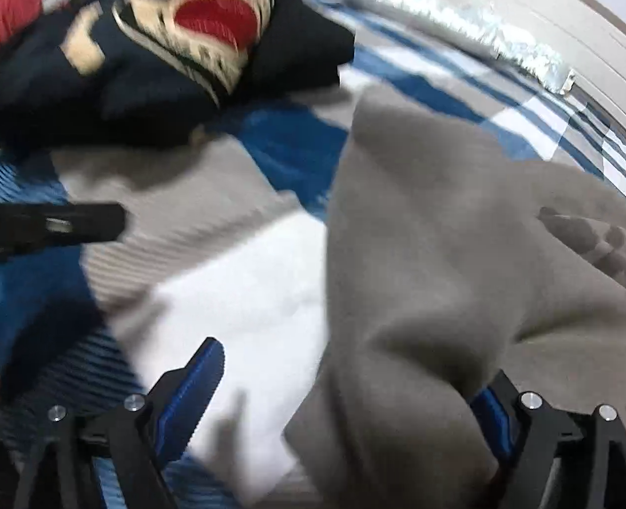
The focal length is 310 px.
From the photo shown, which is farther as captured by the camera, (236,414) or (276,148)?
(276,148)

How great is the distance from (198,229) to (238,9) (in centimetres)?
25.5

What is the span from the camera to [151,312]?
179 millimetres

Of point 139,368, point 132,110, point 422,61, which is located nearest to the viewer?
point 139,368

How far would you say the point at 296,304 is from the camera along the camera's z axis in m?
0.199

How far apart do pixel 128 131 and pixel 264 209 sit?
0.510 ft

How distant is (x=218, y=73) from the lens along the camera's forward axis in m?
0.246

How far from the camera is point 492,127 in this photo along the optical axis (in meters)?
0.439

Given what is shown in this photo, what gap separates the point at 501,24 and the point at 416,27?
0.690m

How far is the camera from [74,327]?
16.1 centimetres

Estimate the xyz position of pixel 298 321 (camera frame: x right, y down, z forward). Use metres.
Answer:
(-0.010, 0.043, 0.192)

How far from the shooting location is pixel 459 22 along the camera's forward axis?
0.722 meters

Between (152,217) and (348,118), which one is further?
(348,118)

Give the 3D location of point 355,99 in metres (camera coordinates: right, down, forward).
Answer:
(0.057, -0.220, 0.389)

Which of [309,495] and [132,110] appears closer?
[309,495]

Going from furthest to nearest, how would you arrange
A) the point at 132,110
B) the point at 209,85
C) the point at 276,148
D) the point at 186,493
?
1. the point at 276,148
2. the point at 209,85
3. the point at 132,110
4. the point at 186,493

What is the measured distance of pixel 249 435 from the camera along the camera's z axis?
0.147 m

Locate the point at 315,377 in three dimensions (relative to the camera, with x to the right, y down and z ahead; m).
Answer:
(0.001, 0.074, 0.173)

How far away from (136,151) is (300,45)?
227mm

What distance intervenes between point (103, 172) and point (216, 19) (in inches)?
7.59

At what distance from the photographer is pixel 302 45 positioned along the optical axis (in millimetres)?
310

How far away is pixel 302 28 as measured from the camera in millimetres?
315

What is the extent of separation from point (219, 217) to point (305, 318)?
0.105 m
